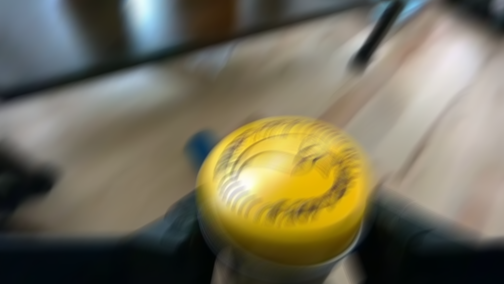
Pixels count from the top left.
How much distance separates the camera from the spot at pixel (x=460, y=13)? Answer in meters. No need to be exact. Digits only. 0.51
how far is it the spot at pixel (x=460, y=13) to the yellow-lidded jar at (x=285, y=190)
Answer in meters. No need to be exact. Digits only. 0.66
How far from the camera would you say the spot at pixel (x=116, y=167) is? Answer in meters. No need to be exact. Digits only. 0.24
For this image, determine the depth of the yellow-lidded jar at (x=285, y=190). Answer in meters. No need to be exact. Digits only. 0.07
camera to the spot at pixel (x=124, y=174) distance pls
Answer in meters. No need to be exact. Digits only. 0.24
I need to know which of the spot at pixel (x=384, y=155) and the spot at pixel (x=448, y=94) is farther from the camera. spot at pixel (x=448, y=94)
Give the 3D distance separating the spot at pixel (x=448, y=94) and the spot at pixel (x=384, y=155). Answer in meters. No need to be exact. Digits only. 0.17
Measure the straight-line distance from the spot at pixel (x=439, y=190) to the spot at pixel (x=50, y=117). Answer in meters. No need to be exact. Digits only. 0.42
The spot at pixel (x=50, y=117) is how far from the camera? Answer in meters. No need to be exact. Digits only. 0.25
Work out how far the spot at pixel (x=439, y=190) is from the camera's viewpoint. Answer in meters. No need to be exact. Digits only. 0.28
